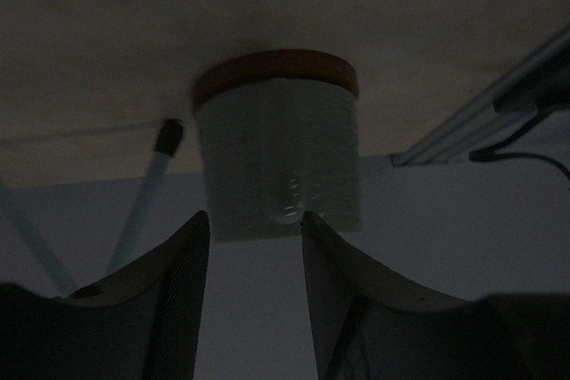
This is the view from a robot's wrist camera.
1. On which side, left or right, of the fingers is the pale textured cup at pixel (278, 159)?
It's right for the pale textured cup at pixel (278, 159).
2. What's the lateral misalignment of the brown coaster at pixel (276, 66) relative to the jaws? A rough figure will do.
Around 11 mm right.
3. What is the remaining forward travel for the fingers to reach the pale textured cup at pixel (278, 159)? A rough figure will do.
Still 41 mm.
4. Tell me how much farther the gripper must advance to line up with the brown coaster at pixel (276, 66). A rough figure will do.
I'd say 86 mm.
